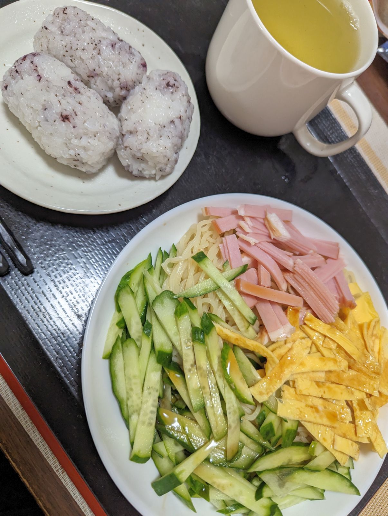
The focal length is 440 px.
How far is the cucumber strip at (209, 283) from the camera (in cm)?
29.2
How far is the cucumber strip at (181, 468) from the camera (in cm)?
26.1
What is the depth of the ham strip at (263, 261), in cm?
30.4
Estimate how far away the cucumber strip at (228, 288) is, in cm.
29.2
